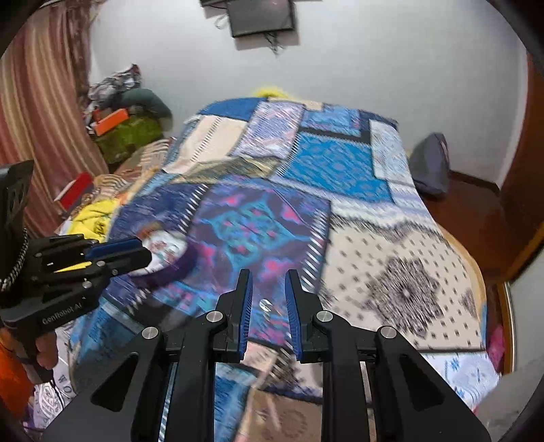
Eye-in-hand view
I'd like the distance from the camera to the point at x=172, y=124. Estimated at 158.2 cm.
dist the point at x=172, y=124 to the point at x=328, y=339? I get 196.8 cm.
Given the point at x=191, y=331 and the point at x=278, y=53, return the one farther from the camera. The more distant is the point at x=278, y=53.
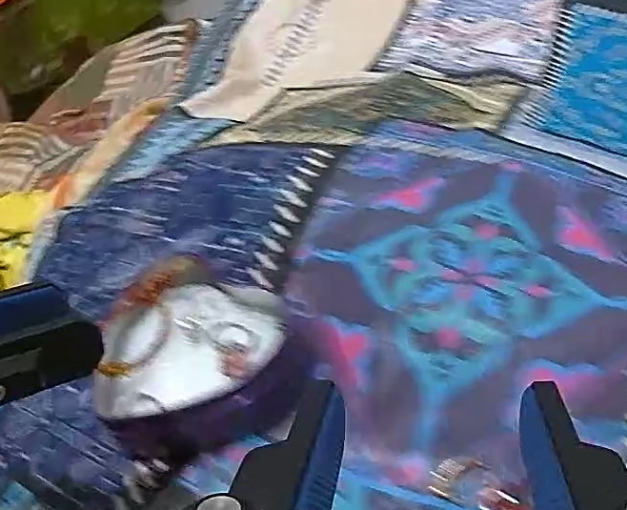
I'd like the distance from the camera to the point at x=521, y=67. Estimated at 51.0 cm.
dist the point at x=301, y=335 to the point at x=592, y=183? I get 18.3 cm.
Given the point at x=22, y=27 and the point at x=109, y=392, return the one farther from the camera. The more distant is the point at x=22, y=27.
